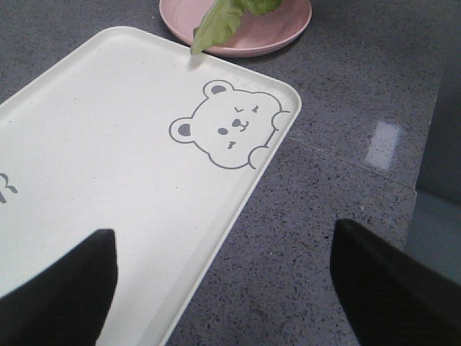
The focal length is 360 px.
[request] Is the tray at (146, 140) positioned to the left or right of the gripper in this frame?
[reply] Left.
[request] Robot: what's my move to the pink plate at (261, 35) in my own frame, on all axes?
[reply] Right: 58 mm, up: 49 mm, forward: 387 mm.
[request] How far is the tray at (146, 140) from where the picture was taken?
[reply] ~355 mm.
